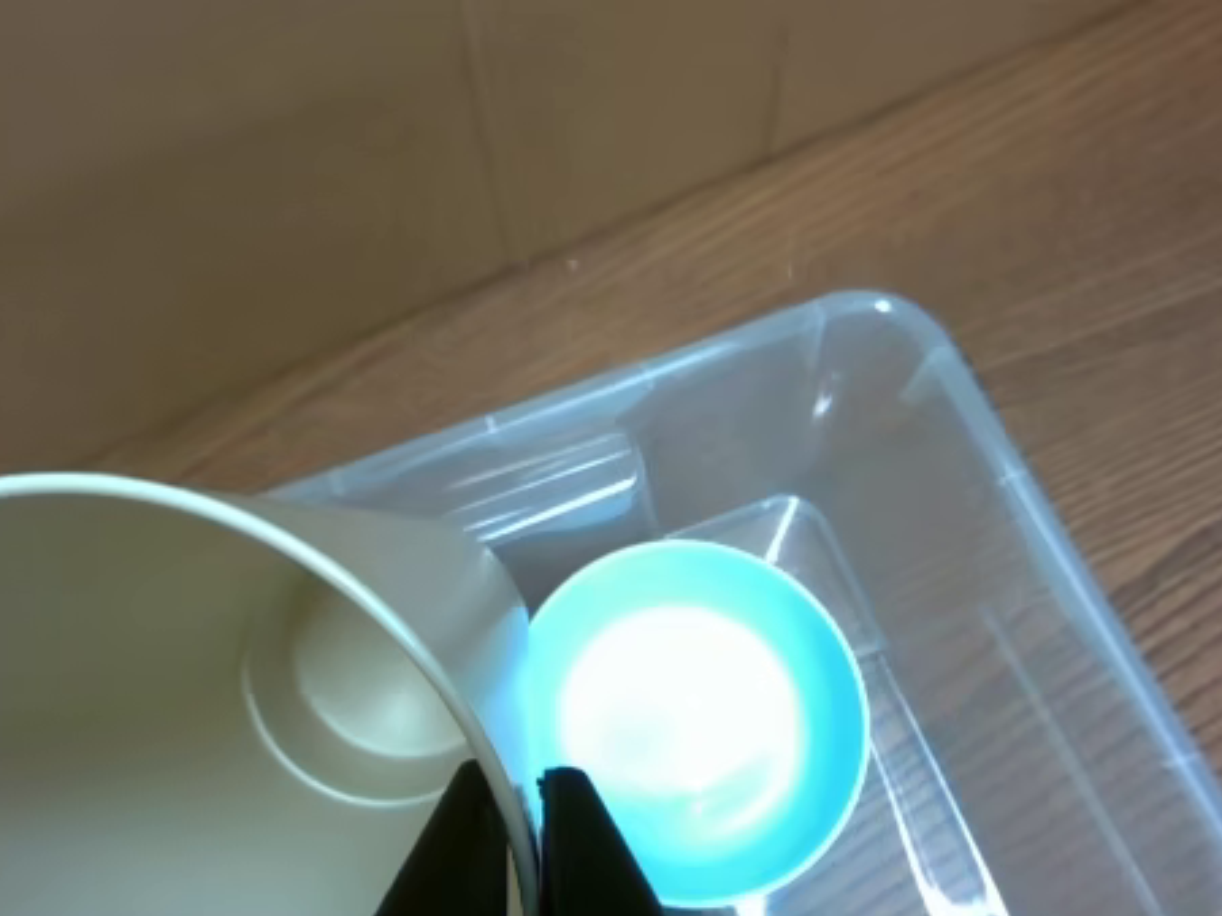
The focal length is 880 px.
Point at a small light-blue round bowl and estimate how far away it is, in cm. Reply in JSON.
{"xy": [686, 681], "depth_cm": 33.0}
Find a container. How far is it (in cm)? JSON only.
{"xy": [1044, 852], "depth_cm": 29.0}
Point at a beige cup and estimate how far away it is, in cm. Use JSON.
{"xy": [74, 730], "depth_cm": 12.8}
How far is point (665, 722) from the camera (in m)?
0.325
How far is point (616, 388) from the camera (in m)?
0.273
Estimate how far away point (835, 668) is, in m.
0.301
